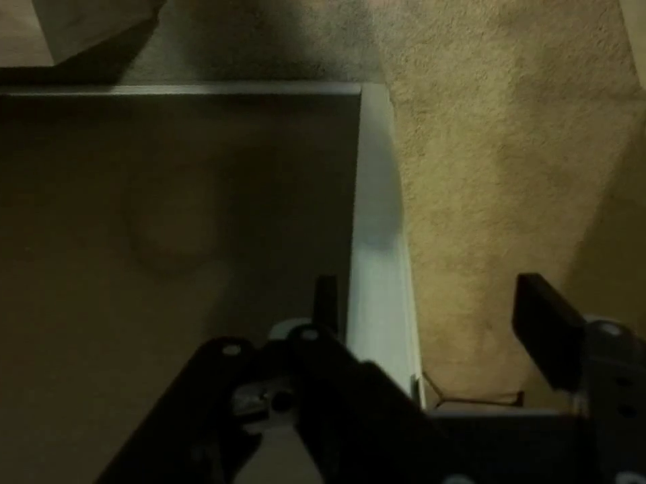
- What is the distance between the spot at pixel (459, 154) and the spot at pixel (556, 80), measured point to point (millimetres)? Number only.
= 276
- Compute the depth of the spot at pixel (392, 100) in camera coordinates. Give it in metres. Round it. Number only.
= 1.19
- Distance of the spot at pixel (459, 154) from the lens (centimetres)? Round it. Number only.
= 126
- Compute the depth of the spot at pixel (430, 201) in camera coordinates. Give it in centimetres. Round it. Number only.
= 135
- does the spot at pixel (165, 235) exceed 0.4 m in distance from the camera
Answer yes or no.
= Yes
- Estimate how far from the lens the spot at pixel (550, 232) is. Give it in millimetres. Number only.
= 1384
